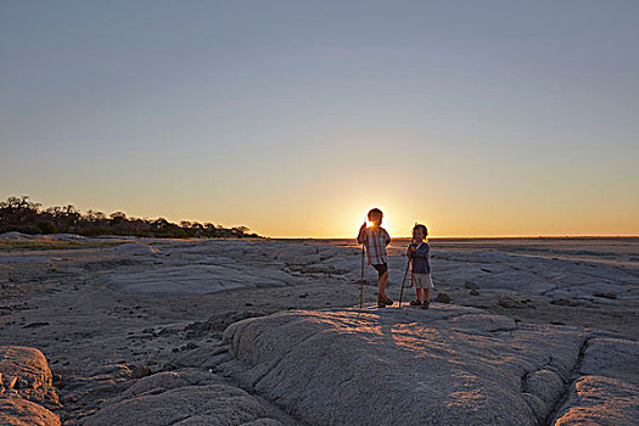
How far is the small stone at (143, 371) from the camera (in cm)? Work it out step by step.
Edges: (132, 371), (152, 371)
Actual size ≈ 28.4 cm
Size in the image = 152 - 132 = 20 px
Focal length ≈ 420 px
Depth = focal length × actual size / size in the image = 420 × 28.4 / 20 = 596.4 cm
